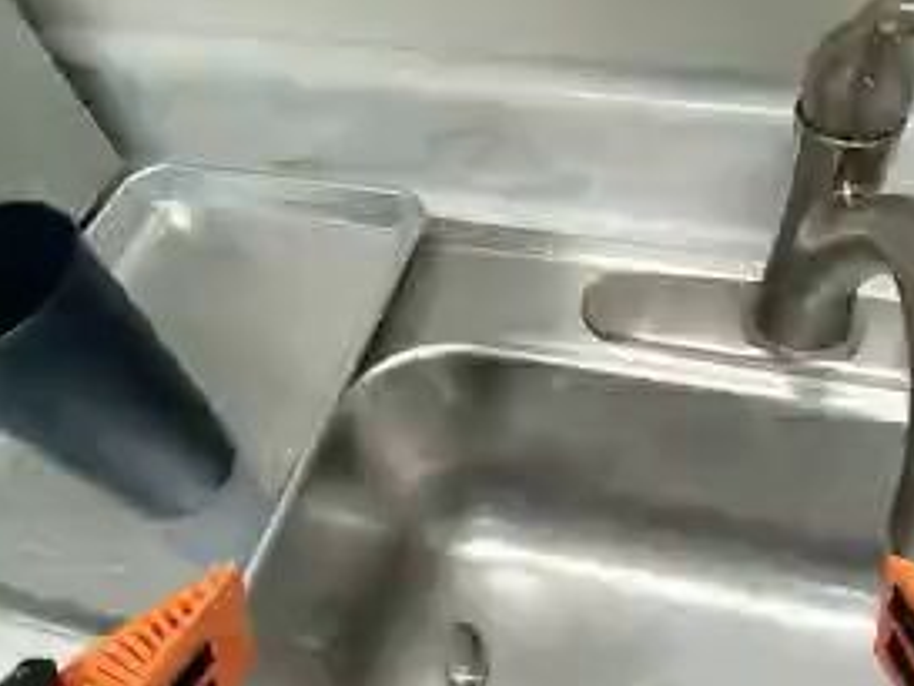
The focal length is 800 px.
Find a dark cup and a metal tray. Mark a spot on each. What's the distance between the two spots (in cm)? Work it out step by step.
Dark cup: pixel (61, 386), depth ≈ 34.1 cm
Metal tray: pixel (262, 276), depth ≈ 54.9 cm
Difference in the image plane ≈ 8.0 cm
Depth difference = 54.9 - 34.1 = 20.8 cm
Total distance = sqrt(difference in the image plane^2 + depth difference^2) = sqrt(8.0^2 + 20.8^2) = 22.3 cm
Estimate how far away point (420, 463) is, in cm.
57.0
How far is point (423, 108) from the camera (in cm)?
51.6
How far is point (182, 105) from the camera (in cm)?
56.3
